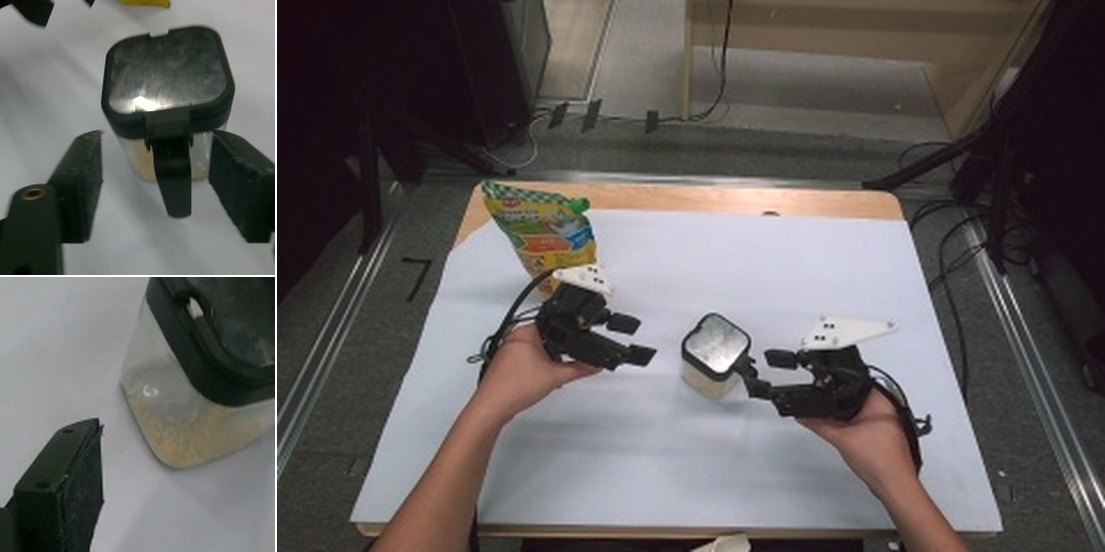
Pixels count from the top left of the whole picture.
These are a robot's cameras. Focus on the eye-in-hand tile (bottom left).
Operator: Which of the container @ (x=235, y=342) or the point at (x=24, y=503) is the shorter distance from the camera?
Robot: The point at (x=24, y=503)
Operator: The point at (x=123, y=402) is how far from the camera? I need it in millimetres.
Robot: 227 millimetres
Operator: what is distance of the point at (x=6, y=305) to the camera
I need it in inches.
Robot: 9.6 inches
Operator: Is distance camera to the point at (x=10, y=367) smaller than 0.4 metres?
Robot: Yes
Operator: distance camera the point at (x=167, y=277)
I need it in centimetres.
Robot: 16.6 centimetres
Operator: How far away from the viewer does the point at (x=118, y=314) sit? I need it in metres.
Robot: 0.260 metres
